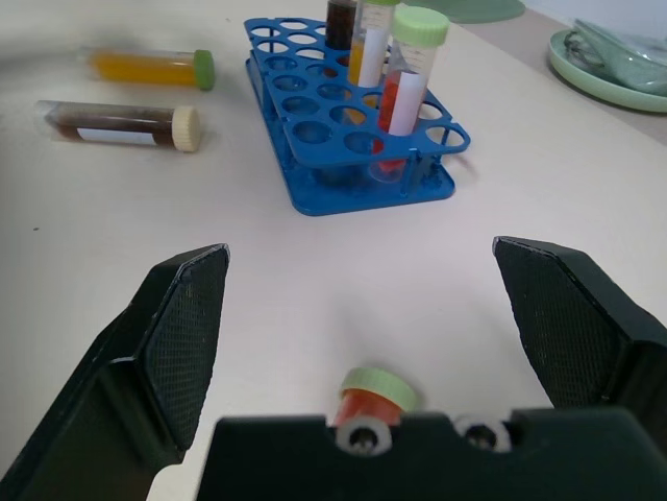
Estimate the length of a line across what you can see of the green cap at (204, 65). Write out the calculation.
Physical size ~ 3.3 cm
Endpoints: (204, 50), (204, 89)
Apparent size = 89 - 50 = 39 px
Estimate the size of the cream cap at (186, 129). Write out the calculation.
Physical size ~ 3.1 cm
Endpoints: (186, 106), (186, 150)
Apparent size = 150 - 106 = 44 px
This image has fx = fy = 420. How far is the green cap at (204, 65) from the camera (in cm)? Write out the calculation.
Depth = focal length * physical size / apparent size = 420 * 3.3 / 39 = 35.5 cm
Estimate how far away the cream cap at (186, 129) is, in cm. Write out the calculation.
Depth = focal length * physical size / apparent size = 420 * 3.1 / 44 = 29.6 cm
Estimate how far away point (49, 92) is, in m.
0.351
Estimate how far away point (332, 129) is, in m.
0.273
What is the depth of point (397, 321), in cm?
23.6
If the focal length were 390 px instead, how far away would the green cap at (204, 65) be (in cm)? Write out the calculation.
Depth = focal length * physical size / apparent size = 390 * 3.3 / 39 = 33.0 cm
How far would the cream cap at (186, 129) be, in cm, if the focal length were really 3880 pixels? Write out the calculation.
Depth = focal length * physical size / apparent size = 3880 * 3.1 / 44 = 273.4 cm
